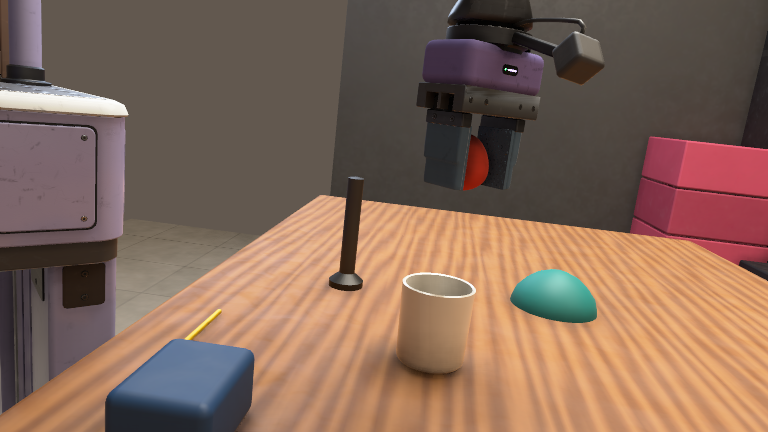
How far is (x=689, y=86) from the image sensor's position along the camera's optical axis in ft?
7.83

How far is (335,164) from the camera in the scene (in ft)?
8.55

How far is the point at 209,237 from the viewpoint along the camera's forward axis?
3.63 meters

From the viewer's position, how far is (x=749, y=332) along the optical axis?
0.70 m

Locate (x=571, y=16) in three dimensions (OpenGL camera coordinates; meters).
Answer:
(0.816, 0.868, -2.381)

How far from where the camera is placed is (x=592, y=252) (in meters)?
1.05

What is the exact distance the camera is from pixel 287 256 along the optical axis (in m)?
0.81

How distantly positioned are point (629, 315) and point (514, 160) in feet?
1.19

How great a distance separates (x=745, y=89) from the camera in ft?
7.76

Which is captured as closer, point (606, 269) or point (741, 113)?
point (606, 269)

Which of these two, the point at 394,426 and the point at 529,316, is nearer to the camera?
the point at 394,426

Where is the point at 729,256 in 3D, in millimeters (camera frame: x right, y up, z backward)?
(1346, -158, -2132)

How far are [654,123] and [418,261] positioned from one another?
200.4 cm

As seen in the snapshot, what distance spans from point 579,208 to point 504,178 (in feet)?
7.24

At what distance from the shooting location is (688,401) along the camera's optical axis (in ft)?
1.63

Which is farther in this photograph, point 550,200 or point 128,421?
point 550,200

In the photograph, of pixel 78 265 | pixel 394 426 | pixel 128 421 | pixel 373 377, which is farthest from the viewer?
pixel 78 265

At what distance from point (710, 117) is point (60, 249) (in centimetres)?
261.5

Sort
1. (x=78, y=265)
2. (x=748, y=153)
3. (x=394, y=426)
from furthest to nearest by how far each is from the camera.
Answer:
(x=748, y=153) → (x=78, y=265) → (x=394, y=426)

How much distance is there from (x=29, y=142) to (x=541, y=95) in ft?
7.52

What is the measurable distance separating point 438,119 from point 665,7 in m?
2.37

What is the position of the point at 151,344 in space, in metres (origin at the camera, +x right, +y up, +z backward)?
(-0.208, -0.115, -0.490)

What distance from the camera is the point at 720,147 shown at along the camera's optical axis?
6.764 ft
